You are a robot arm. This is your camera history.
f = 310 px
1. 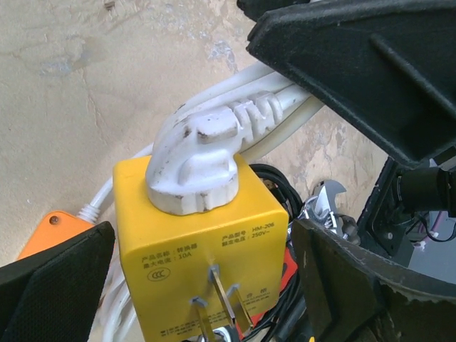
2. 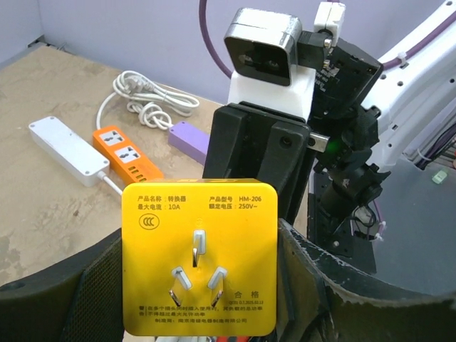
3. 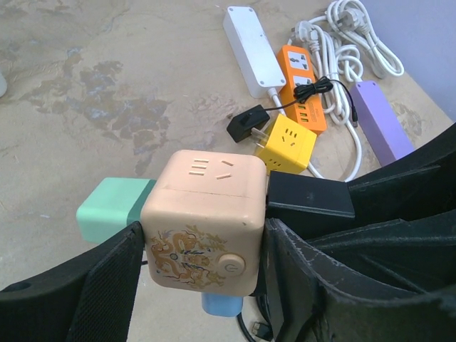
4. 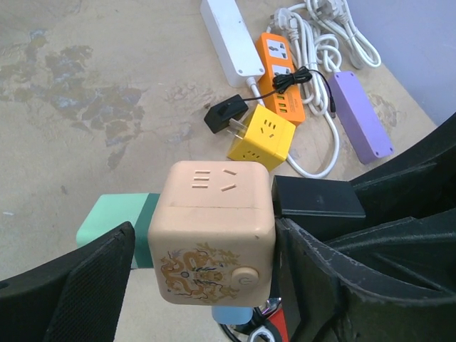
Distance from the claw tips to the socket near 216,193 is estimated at 1.9 cm.
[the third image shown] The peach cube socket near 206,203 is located 1.5 cm from the end effector's fingertips.
